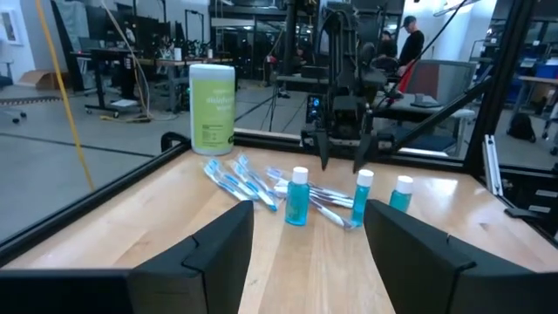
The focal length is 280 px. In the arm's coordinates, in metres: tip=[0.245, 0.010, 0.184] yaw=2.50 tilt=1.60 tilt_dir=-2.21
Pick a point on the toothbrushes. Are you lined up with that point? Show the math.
Toothbrushes: pixel (248, 184)
Going straight down, the gripper lands: below the picture
Gap right in the picture ≈ -0.065 m
Gap up in the picture ≈ 0.406 m
Picture right, in the arm's axes = (cos(yaw), sin(yaw)) = (cos(2.50), sin(2.50)) = (-0.801, 0.598)
Picture up, in the arm's axes = (-sin(yaw), cos(yaw)) = (-0.598, -0.801)
Move = gap right * picture right + gap up * picture up = -0.065 * (-0.801, 0.598) + 0.406 * (-0.598, -0.801) = (-0.191, -0.364) m
Target = tip + move = (0.245, 0.010) + (-0.191, -0.364) = (0.054, -0.354) m
Length of the move = sqrt((-0.191)^2 + (-0.364)^2) = 0.411 m
Lined up (within 0.02 m)? 0.411 >= 0.02, so no
